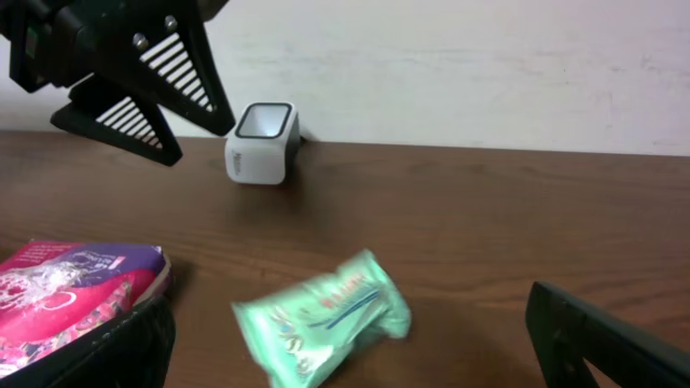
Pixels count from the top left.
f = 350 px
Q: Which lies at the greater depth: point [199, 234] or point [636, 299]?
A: Point [199, 234] is farther.
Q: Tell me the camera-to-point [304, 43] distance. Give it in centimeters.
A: Close to 55.1 cm.
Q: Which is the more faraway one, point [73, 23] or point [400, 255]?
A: It would be point [400, 255].
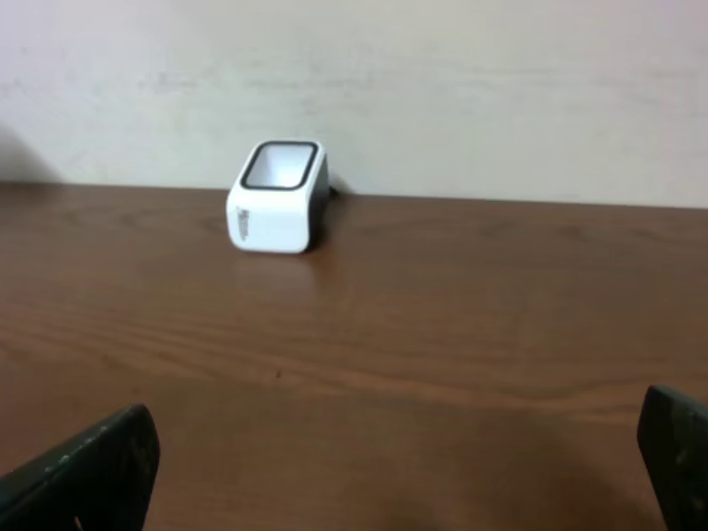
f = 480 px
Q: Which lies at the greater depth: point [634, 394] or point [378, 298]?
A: Point [378, 298] is farther.
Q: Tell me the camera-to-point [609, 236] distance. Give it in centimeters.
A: Close to 49.1 cm.
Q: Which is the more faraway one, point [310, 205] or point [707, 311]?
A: It would be point [310, 205].
